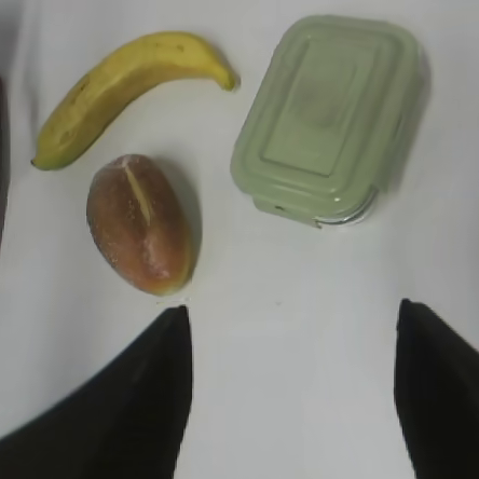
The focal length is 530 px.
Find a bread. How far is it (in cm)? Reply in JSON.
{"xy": [137, 222], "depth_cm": 36.9}
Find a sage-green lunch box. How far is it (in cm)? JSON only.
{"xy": [322, 142], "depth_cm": 34.0}
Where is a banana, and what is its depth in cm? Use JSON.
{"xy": [156, 58], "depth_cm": 44.8}
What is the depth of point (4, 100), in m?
0.54
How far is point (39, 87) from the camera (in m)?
0.53
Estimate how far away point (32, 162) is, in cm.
47.1
